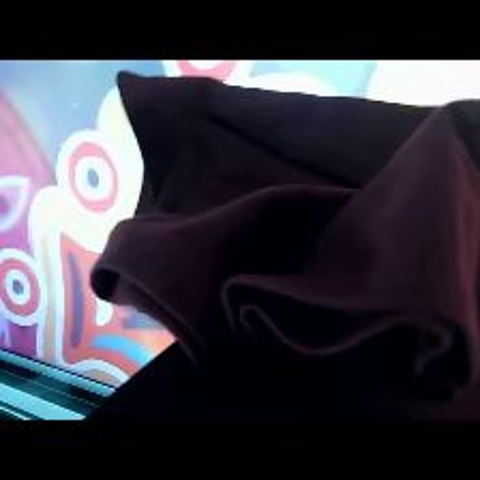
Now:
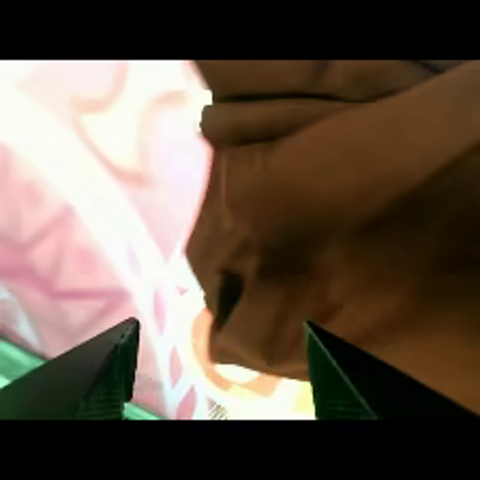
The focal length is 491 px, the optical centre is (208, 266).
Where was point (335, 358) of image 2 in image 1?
on the gripper
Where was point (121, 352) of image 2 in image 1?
on the gripper
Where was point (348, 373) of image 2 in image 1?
on the gripper
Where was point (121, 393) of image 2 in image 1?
on the gripper
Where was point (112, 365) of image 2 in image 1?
on the gripper
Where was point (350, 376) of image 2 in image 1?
on the gripper
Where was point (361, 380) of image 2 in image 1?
on the gripper
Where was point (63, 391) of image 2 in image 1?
on the gripper
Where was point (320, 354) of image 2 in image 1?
on the gripper
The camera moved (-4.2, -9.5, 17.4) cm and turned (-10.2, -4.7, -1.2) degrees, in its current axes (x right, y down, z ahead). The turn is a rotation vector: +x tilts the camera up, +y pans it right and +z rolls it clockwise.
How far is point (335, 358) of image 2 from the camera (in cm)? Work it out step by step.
Same point in image 1: it moves with the camera, so can't triangulate
Estimated depth ≈ 13.3 cm
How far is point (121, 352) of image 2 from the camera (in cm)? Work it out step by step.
Same point in image 1: it moves with the camera, so can't triangulate
Estimated depth ≈ 14.5 cm
